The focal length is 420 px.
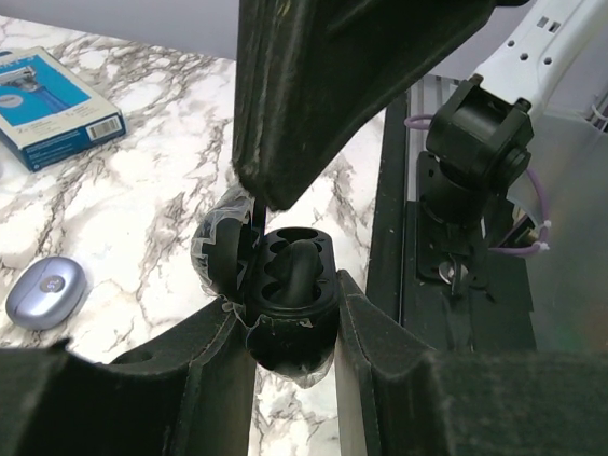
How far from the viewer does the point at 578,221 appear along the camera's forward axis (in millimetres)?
484

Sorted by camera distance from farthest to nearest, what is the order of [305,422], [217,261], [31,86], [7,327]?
[31,86] → [7,327] → [305,422] → [217,261]

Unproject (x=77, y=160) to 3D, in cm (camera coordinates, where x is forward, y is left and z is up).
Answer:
(47.3, 25.3, 7.6)

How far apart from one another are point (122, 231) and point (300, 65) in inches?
14.92

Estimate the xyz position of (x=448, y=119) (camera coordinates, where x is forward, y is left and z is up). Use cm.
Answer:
(36.5, -12.7, 9.5)

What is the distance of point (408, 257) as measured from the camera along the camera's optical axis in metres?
0.42

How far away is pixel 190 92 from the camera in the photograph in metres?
0.58

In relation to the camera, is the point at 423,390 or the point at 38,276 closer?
the point at 423,390

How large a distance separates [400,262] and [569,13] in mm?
254

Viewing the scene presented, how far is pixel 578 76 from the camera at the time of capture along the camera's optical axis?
23.82 inches

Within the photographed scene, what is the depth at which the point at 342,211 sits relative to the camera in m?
0.46

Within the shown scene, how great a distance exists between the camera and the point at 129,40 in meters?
0.69

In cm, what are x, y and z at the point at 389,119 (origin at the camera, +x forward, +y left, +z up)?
(59.0, -12.1, 15.3)

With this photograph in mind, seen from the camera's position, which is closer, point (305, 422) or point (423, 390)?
point (423, 390)

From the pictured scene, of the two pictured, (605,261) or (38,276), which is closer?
(38,276)

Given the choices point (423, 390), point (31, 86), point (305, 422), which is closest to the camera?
point (423, 390)

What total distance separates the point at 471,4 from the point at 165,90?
0.54 meters

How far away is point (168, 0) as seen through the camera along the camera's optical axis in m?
0.64

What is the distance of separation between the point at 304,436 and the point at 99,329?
0.607 ft

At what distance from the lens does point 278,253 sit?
4.50 inches

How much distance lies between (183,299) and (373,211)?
0.721ft

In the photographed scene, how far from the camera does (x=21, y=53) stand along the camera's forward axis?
55.0 centimetres

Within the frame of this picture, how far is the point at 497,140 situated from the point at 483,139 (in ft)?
0.04
